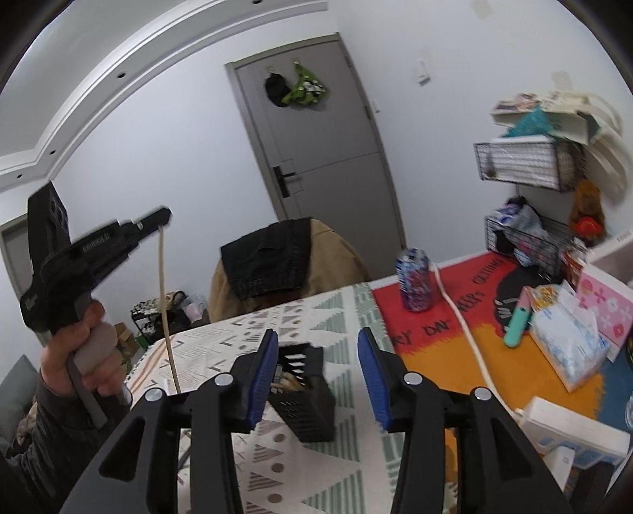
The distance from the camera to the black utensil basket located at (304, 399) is 21.9 cm.
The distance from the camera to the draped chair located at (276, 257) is 70.0 cm.
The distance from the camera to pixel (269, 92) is 131.6 cm.
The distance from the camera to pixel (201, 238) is 175.8 cm.
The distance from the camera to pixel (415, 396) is 7.1 cm.
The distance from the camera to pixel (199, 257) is 182.2 cm.
